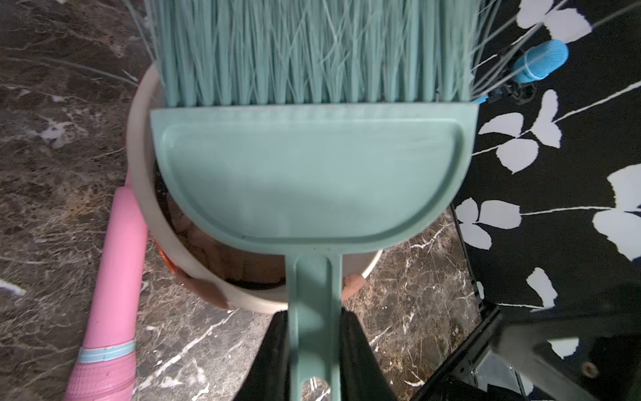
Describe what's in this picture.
A teal brush with long bristles is held over a round white-rimmed container on a dark marbled surface, with a pink handle-like object to the left and black leaf-patterned fabric to the right.

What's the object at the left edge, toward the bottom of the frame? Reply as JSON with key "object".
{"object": "pink cylindrical handle with a light blue band"}

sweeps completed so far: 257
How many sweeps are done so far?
257 sweeps have been completed so far.

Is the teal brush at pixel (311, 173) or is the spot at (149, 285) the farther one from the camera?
The spot at (149, 285).

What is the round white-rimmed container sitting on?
a dark marbled surface

